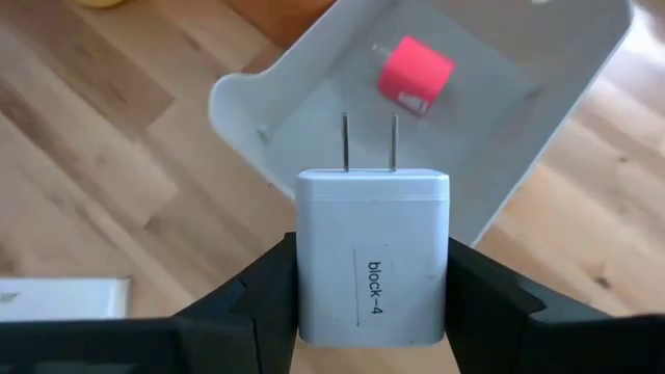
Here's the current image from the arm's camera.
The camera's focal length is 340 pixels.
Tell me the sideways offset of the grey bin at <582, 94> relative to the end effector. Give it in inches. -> Roughly 4.3 in right.
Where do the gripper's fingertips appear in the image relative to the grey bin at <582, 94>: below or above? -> The gripper's fingertips appear below the grey bin at <582, 94> in the image.
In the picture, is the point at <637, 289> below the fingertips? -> Yes.
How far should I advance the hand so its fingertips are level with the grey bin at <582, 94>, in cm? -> Roughly 7.2 cm ahead of the tips.
